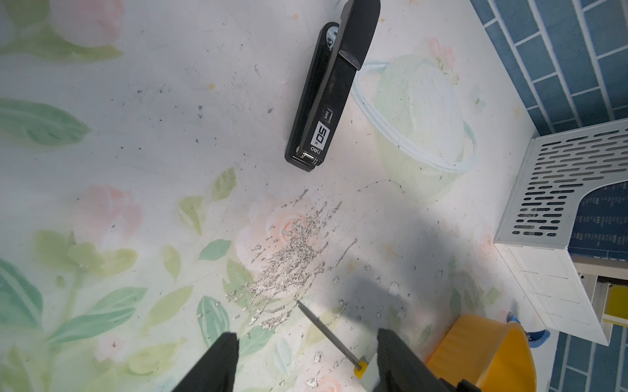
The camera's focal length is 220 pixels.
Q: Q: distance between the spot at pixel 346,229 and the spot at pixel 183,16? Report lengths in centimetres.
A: 23.2 cm
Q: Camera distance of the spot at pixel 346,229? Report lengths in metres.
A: 0.250 m
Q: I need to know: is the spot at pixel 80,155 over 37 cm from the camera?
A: No
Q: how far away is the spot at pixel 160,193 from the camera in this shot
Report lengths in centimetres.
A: 17.0 cm
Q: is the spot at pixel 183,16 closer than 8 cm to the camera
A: No
